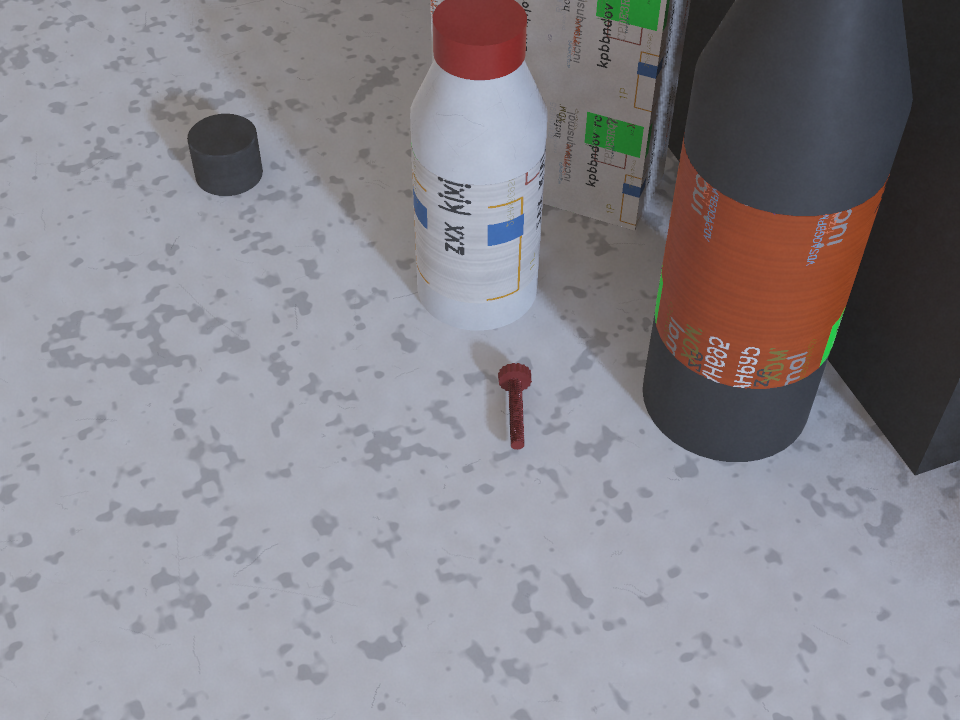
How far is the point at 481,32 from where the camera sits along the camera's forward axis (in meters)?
0.392

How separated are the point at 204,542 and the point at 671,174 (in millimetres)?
252

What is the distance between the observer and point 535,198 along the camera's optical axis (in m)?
0.439

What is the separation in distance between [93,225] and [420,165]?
0.527ft

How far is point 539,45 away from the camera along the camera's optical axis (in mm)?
463

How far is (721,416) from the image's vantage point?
0.417 meters

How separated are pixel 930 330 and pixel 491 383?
15.2cm

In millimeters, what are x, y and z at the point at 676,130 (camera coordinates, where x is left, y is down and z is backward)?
(-84, -98, -533)

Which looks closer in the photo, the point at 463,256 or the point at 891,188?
the point at 891,188

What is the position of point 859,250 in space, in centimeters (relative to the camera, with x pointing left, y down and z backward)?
(-11.3, -3.3, -37.2)

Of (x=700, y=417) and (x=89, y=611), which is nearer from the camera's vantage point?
(x=89, y=611)

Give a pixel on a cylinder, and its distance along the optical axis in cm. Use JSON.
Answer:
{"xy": [225, 154], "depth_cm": 50.6}

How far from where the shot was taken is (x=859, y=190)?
345 millimetres

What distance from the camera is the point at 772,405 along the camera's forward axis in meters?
0.412

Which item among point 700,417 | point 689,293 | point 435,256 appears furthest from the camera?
point 435,256

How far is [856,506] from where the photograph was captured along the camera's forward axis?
42.3cm

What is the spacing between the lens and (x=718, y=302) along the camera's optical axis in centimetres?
38.1

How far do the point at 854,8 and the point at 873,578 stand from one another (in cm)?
18.6
